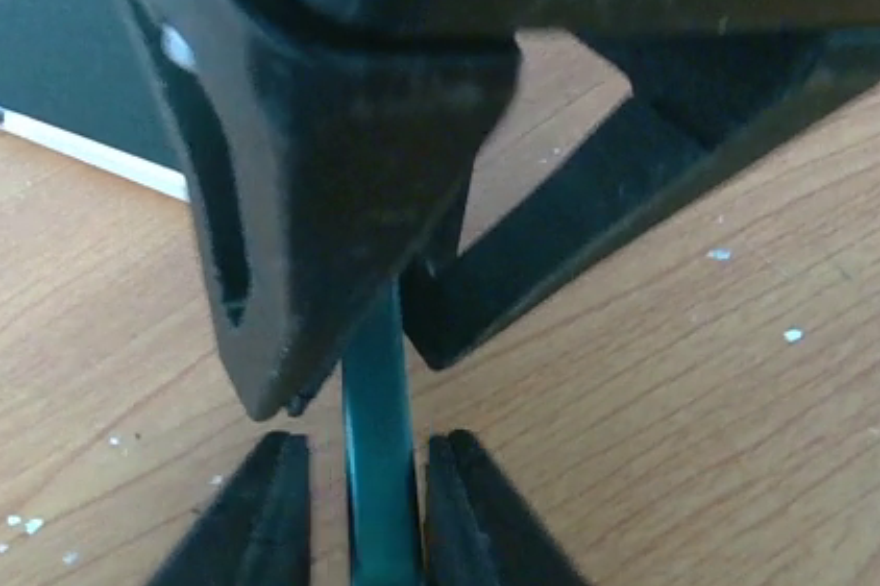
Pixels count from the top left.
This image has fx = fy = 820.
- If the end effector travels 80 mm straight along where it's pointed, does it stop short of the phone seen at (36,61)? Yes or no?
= Yes
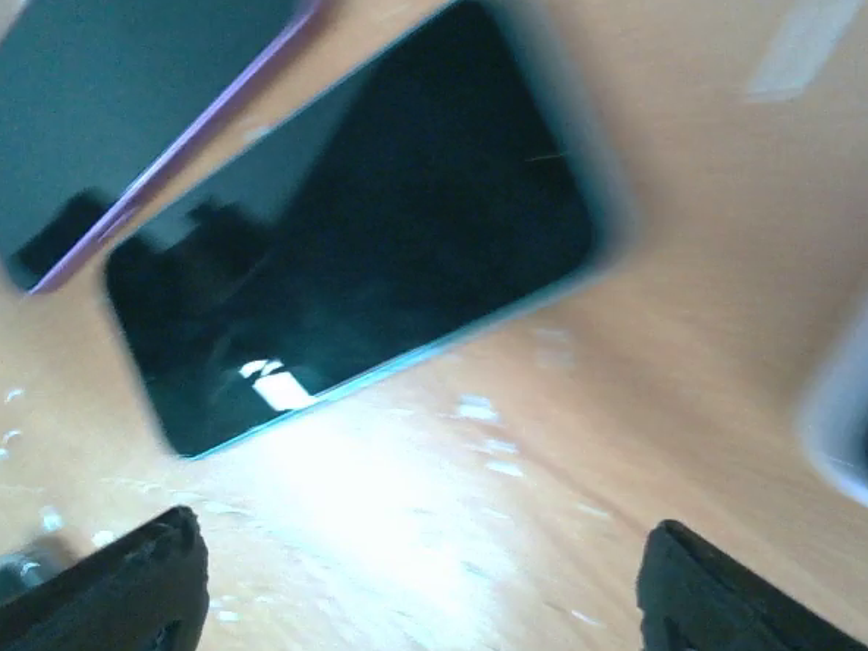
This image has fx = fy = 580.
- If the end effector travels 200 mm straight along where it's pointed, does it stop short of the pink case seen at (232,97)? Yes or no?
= No
